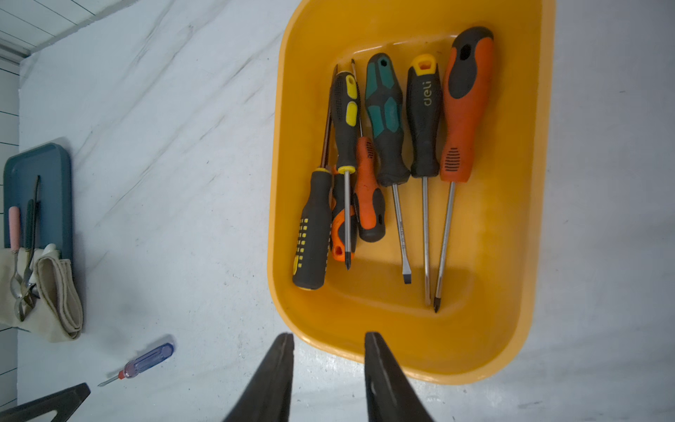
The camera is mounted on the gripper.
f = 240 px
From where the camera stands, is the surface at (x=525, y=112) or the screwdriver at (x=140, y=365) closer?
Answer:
surface at (x=525, y=112)
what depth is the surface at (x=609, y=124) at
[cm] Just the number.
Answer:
15.9
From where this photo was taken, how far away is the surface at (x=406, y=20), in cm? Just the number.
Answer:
18.7
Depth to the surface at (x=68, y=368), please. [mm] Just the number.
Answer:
397
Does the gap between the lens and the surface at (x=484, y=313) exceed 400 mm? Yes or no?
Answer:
No
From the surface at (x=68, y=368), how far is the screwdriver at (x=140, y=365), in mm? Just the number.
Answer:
224
